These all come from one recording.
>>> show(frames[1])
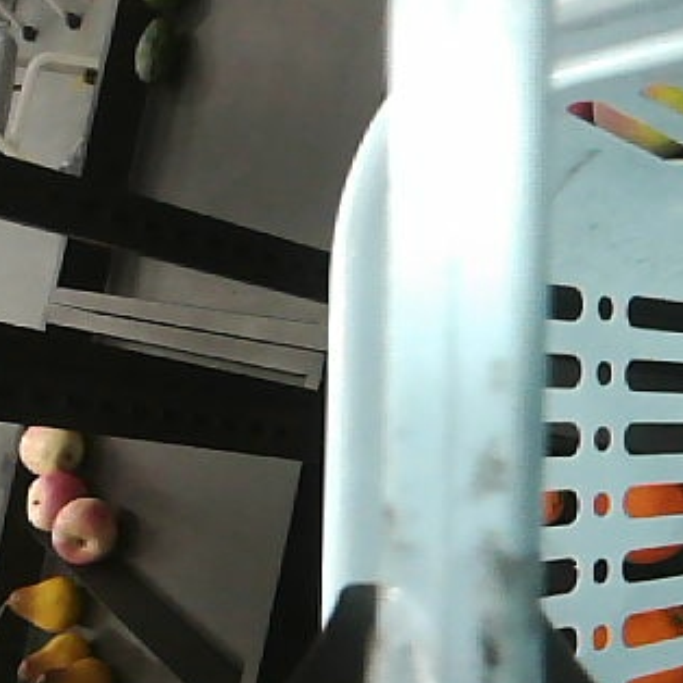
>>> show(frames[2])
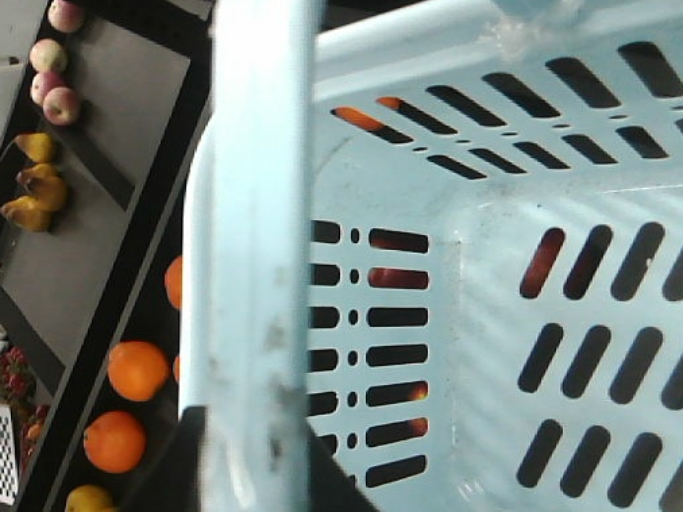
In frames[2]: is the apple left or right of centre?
Left.

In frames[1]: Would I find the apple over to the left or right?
Left.

